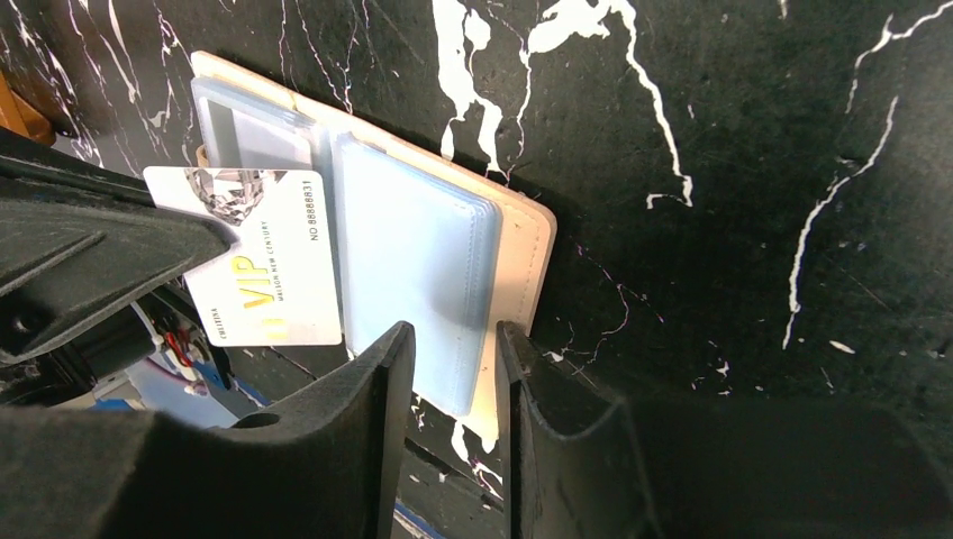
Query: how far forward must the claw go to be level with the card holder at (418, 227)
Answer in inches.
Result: About 1 inch, forward only.
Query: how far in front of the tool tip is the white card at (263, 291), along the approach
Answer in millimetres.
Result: About 33 millimetres, forward only.
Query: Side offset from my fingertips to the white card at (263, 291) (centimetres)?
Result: Around 7 centimetres left.
